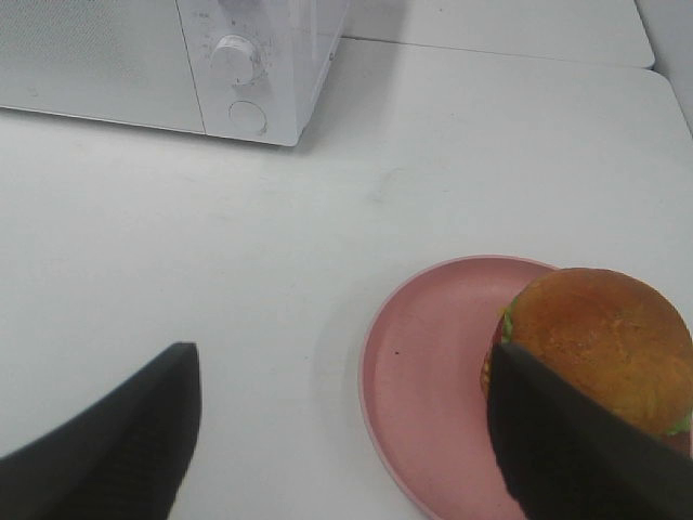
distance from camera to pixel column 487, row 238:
18.6 in
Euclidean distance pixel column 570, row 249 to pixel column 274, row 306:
10.1 in
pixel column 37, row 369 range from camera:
15.0 in
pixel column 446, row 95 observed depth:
24.4 in
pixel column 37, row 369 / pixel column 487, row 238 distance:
14.3 in
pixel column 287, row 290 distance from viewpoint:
17.0 in
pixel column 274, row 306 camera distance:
16.5 in
